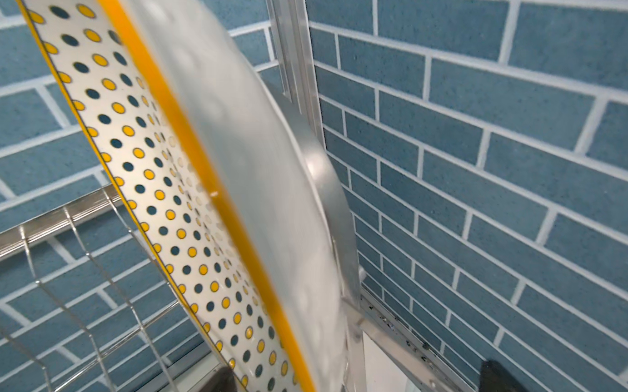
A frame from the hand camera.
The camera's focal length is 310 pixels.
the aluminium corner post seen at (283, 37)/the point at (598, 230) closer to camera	The point at (598, 230).
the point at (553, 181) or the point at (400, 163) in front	The point at (553, 181).
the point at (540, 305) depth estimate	26 centimeters.
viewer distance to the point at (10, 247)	32 centimeters.
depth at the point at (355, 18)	31 centimeters.
